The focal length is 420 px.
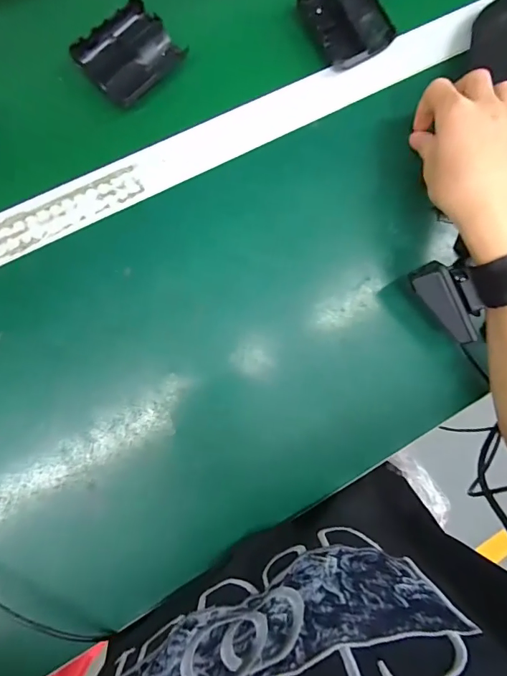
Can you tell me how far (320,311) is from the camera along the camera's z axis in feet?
1.29

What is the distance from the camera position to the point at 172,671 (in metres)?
0.23

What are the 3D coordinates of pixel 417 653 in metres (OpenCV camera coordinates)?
(0.073, 0.141, 0.195)

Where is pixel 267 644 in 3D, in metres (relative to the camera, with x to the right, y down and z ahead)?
(0.007, 0.156, 0.221)

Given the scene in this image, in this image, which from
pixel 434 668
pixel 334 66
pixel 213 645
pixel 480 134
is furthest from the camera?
pixel 334 66

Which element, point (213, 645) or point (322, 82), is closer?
point (213, 645)

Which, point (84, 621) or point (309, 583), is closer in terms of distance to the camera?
point (309, 583)

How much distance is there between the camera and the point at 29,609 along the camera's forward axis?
1.029ft

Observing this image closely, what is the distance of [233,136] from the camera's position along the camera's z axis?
0.38 m

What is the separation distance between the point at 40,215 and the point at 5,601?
29.4 cm

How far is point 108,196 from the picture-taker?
1.173ft

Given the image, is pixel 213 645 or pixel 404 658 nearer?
pixel 404 658

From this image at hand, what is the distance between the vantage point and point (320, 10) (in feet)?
1.27

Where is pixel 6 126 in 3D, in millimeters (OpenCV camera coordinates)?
(-214, -184, 356)

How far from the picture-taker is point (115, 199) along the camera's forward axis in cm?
35.8

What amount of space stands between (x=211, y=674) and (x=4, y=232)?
1.117 ft

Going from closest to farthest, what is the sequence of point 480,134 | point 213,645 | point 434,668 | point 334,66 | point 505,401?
point 434,668, point 213,645, point 480,134, point 505,401, point 334,66

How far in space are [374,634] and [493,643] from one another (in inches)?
2.09

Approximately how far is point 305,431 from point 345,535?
0.11 meters

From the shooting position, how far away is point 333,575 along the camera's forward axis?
244 millimetres

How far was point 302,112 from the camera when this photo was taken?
15.14 inches

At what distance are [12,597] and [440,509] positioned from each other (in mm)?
762

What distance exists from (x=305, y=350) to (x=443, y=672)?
0.816 ft
